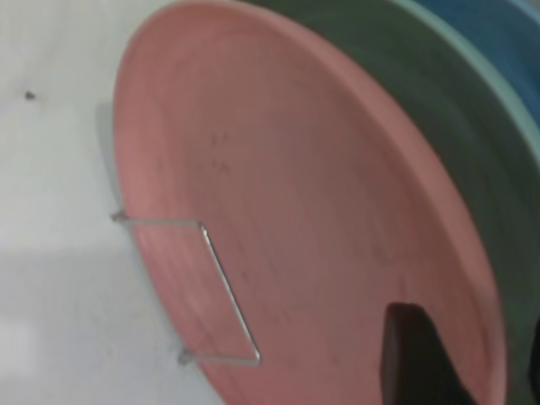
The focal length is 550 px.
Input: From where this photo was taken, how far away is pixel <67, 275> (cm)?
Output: Approximately 28.0 centimetres.
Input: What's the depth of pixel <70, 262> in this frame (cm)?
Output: It's about 28.2 centimetres away.
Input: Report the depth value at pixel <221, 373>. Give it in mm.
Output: 282 millimetres.
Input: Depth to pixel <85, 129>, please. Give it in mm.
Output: Somewhere near 293 millimetres.
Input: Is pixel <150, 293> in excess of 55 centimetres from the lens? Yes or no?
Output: no
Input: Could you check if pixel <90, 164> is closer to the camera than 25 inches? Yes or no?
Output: yes
